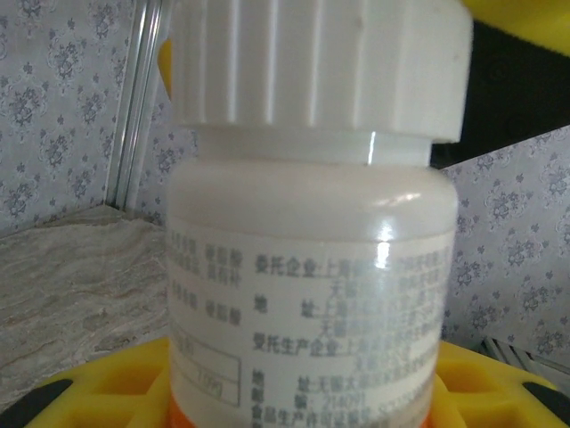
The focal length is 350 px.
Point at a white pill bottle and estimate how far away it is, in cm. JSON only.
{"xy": [312, 220], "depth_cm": 4.7}
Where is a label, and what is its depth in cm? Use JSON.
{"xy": [296, 333], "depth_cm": 4.9}
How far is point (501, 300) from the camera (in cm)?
60.0
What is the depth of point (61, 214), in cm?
57.0
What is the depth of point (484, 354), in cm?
59.9
